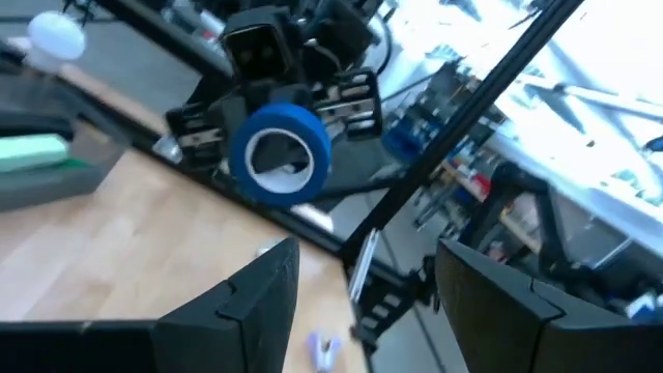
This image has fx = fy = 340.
<question>Sharing only one half of the picture, right or left, which half would mostly leave out the grey bin at (39,185)?</question>
<answer>right</answer>
<question>With columns numbered from the left edge, is the column shift that would bring the grey bin at (39,185) to the centre negative or positive?</question>
<answer>positive</answer>
<question>Would a rightward sideways sweep of the gripper, in the camera's view, be the direction that could clip the blue tape roll at (280,188)?</question>
<answer>no</answer>
